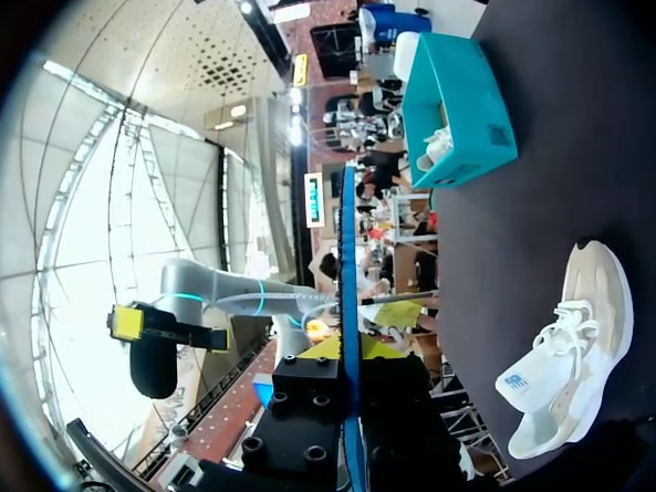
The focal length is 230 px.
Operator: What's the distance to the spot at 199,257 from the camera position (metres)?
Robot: Approx. 4.865 m
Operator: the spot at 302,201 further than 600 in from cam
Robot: Nope
